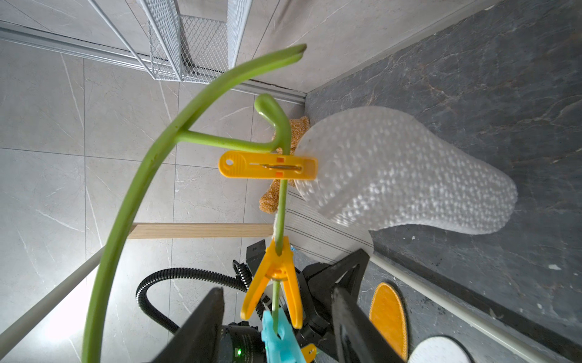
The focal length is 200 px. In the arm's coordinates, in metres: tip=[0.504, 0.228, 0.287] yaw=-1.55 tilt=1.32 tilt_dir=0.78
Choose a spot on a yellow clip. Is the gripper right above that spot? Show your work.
Yellow clip: pixel (275, 267)
Spot straight below the gripper: (564, 280)
Gap right in the picture ~ -0.027 m
Gap up in the picture ~ 0.011 m
Picture right, in the arm's axes = (cos(yaw), sin(yaw)) = (cos(-1.55), sin(-1.55)) = (0.021, -1.000)
Picture up, in the arm's axes = (-sin(yaw), cos(yaw)) = (1.000, 0.021)
Move = gap right * picture right + gap up * picture up = -0.027 * (0.021, -1.000) + 0.011 * (1.000, 0.021) = (0.010, 0.027) m
Goal = tip + move = (0.504, 0.228) + (0.010, 0.027) = (0.514, 0.255) m
Length of the move = sqrt(0.010**2 + 0.027**2) = 0.029 m
Lined up (within 0.02 m)? 0.029 >= 0.02, so no
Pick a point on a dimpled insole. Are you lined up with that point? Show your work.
Dimpled insole: pixel (445, 188)
Spot straight below the gripper: (564, 280)
Gap right in the picture ~ 0.010 m (measured in the arm's xy plane; from this camera angle, the point appears left of the landing spot)
Gap up in the picture ~ 0.061 m
Picture right, in the arm's axes = (cos(yaw), sin(yaw)) = (cos(-1.55), sin(-1.55)) = (0.021, -1.000)
Picture up, in the arm's axes = (-sin(yaw), cos(yaw)) = (1.000, 0.021)
Move = gap right * picture right + gap up * picture up = 0.010 * (0.021, -1.000) + 0.061 * (1.000, 0.021) = (0.061, -0.009) m
Goal = tip + move = (0.504, 0.228) + (0.061, -0.009) = (0.565, 0.219) m
Length of the move = sqrt(0.061**2 + (-0.009)**2) = 0.062 m
Lined up (within 0.02 m)? 0.062 >= 0.02, so no
